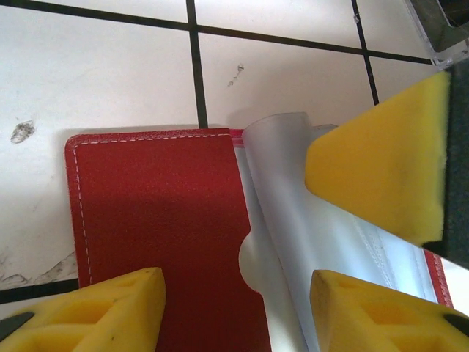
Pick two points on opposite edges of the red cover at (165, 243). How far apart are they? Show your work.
True span ≈ 5.7 cm
Opposite edges: (76, 254), (246, 234)
Span in the image = √((246 − 76)² + (254 − 234)²) = 171 px
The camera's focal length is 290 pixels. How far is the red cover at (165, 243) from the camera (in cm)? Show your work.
Depth = focal length × true span / span in the image = 290 × 5.7 / 171 = 9.7 cm
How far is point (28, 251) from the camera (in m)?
0.089
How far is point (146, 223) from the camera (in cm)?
9.8
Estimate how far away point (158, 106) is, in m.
0.114
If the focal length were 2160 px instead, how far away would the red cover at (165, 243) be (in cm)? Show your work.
Depth = focal length × true span / span in the image = 2160 × 5.7 / 171 = 72.0 cm
